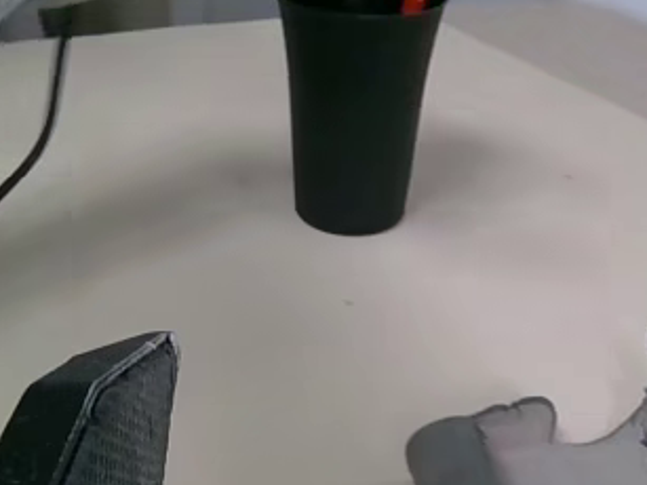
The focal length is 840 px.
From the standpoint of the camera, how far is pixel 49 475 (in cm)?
6.5

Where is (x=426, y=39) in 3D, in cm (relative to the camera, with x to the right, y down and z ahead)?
(4.8, -9.3, 39.3)

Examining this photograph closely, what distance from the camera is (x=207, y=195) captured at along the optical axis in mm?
459

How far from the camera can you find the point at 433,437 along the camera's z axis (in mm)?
270

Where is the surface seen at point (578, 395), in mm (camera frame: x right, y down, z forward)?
(98, 58, 313)

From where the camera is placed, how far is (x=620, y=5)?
0.827 meters

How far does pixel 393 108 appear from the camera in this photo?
399mm

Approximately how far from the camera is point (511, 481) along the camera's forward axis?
0.269 meters

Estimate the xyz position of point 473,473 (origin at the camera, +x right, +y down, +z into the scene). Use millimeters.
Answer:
(48, 74, 262)

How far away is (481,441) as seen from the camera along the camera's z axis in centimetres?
26.7

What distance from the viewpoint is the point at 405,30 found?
37.6cm

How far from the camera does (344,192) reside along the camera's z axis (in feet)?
1.351
